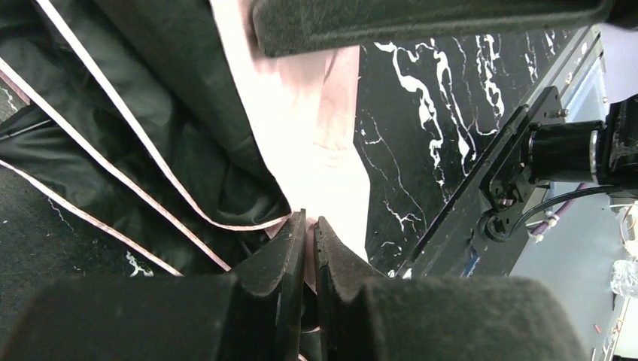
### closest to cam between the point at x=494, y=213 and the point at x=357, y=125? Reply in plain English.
Comparing the point at x=494, y=213 and the point at x=357, y=125, the smaller distance from the camera belongs to the point at x=357, y=125.

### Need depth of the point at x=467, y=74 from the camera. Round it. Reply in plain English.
From the lens, the point at x=467, y=74 is about 29 centimeters away.

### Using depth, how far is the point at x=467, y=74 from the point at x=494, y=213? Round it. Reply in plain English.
From the point at x=467, y=74 to the point at x=494, y=213 it is 14 centimeters.

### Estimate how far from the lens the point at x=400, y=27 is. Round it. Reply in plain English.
The depth of the point at x=400, y=27 is 8 centimeters.

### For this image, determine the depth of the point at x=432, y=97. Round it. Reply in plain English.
The point at x=432, y=97 is at a depth of 26 centimeters.

